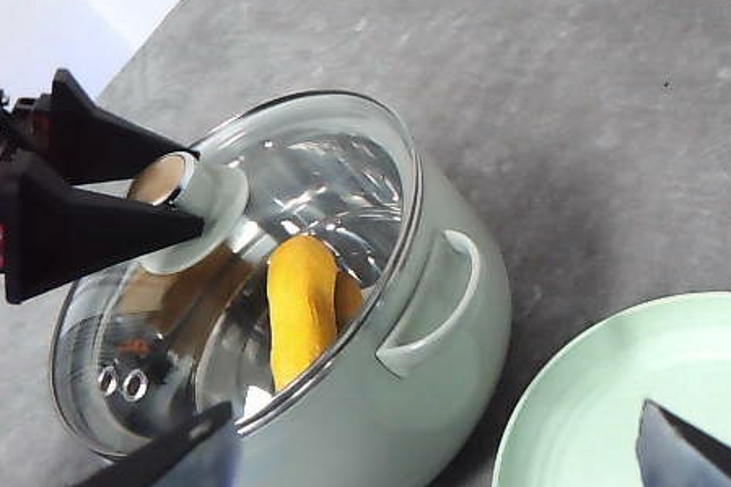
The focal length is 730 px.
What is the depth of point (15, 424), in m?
0.652
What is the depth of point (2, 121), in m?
0.375
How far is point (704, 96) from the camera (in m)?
0.495
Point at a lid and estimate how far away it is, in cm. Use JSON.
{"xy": [163, 336], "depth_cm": 48.4}
